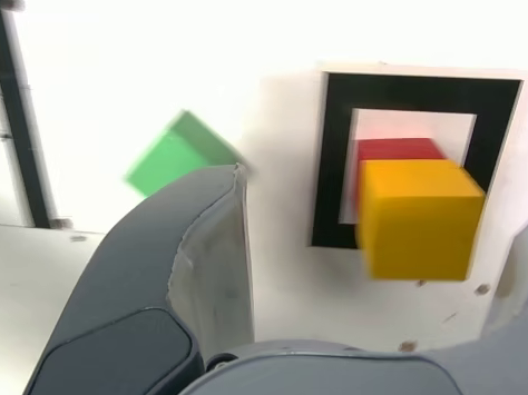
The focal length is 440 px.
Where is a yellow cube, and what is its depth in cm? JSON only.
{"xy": [418, 204], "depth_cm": 17.5}
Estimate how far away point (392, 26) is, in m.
0.212
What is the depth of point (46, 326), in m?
0.339
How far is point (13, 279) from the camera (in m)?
0.321
